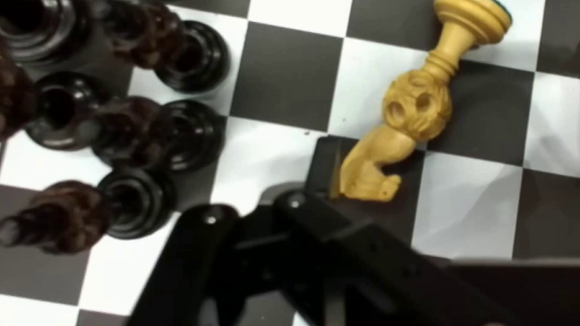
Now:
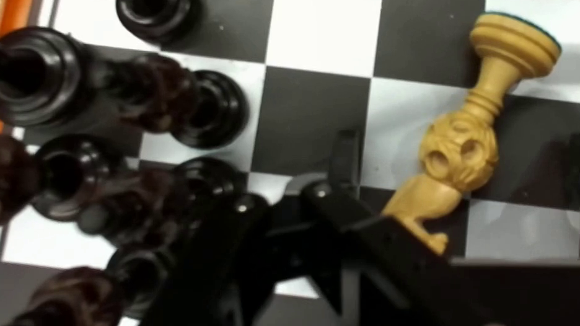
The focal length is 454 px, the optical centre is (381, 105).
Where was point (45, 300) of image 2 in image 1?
[44, 202]
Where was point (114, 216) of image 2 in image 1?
[105, 131]
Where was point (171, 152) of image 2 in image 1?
[157, 92]
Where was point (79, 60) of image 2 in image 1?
[74, 5]
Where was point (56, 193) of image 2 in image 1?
[50, 121]
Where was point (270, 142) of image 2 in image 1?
[248, 90]
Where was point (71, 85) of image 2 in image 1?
[66, 27]
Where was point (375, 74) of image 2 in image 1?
[347, 35]
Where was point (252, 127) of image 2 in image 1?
[232, 77]
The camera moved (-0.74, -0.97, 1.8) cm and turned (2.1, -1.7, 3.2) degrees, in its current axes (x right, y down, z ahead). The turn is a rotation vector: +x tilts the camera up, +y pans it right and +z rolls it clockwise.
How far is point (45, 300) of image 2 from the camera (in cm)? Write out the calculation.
Match in image 1: (44, 202)
Lens distortion: small
With the camera's turn undone = (44, 202) rotated by (-2.1, 1.7, -3.2) degrees = (68, 235)
Shift in y = 235 - 300 = -65 px
Pixels from centre = 235 - 105 = 130 px
Depth = (focal length * move down - pixels from centre * move ahead) / shift = (454 * (-0.97) - 130 * 1.8) / (-65) = (-440.38 - 234) / (-65) = -674.38 / (-65) = 10.4 cm
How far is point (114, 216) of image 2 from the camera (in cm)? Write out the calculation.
Match in image 1: (105, 131)
Lens distortion: small
With the camera's turn undone = (105, 131) rotated by (-2.1, 1.7, -3.2) degrees = (125, 162)
Shift in y = 162 - 216 = -54 px
Pixels from centre = 162 - 105 = 57 px
Depth = (focal length * move down - pixels from centre * move ahead) / shift = (454 * (-0.97) - 57 * 1.8) / (-54) = (-440.38 - 102.6) / (-54) = -542.98 / (-54) = 10.1 cm
